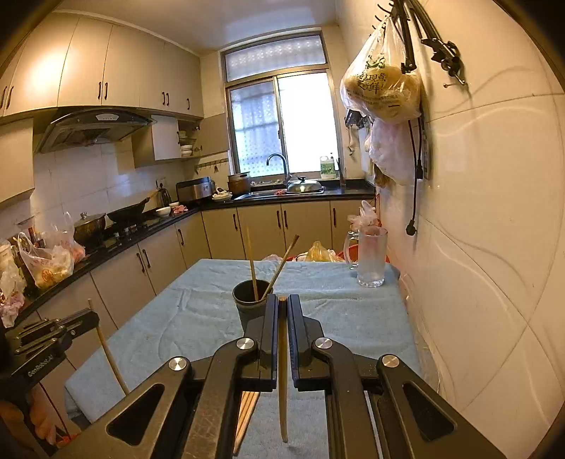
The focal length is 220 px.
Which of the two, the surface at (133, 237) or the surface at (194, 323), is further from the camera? Farther: the surface at (133, 237)
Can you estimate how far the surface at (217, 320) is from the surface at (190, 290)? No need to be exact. Somewhere around 7 inches.
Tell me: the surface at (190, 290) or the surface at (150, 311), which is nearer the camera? The surface at (150, 311) is closer to the camera.
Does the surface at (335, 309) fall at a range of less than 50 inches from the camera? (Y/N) Y
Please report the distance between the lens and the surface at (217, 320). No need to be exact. 19 inches from the camera.
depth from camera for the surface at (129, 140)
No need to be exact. That's 58 inches.
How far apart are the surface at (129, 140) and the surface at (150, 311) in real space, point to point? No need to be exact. It's about 70 inches.
